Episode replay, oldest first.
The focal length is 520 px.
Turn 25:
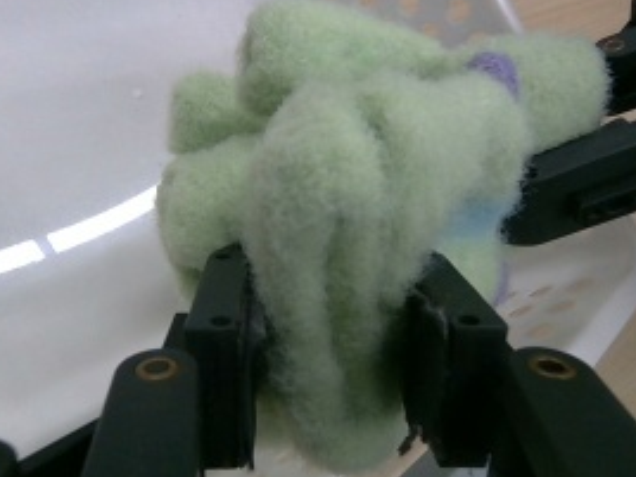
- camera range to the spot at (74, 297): 6.3 inches
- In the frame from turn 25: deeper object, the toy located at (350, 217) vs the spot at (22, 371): the spot at (22, 371)
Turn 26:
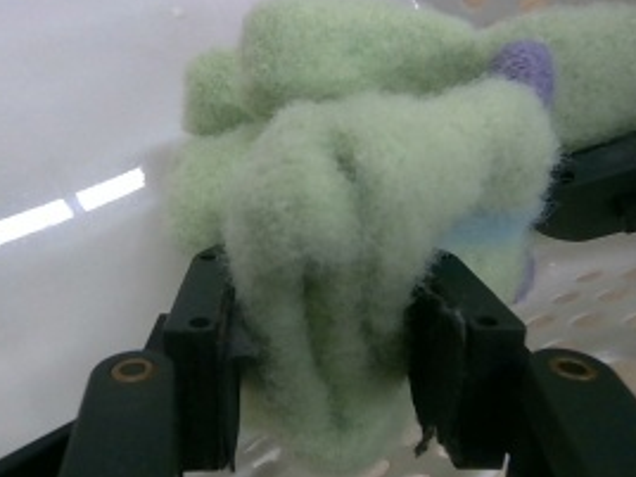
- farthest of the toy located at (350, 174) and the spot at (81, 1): the spot at (81, 1)
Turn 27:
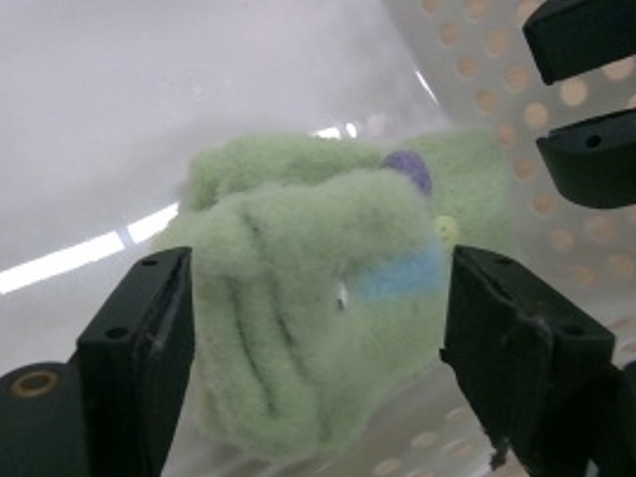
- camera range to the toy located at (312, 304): 4.8 inches
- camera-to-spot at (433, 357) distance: 5.9 inches
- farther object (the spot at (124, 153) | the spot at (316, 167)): the spot at (124, 153)
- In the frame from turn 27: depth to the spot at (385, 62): 8.6 inches
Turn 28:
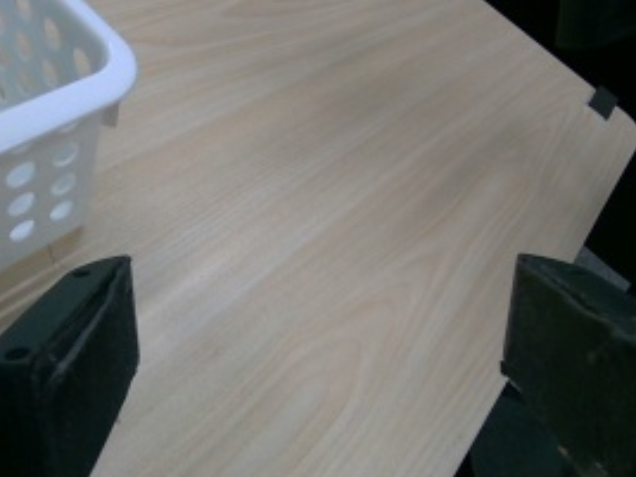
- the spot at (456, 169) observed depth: 12.7 inches
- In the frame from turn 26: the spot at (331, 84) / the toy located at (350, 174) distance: 0.9 inches
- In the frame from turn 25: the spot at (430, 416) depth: 3.0 inches
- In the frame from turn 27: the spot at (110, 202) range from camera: 6.4 inches
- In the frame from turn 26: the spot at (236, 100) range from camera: 3.8 inches
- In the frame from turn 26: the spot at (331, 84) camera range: 3.5 inches
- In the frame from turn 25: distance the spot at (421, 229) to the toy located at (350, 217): 0.5 inches
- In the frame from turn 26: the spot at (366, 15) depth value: 3.6 inches
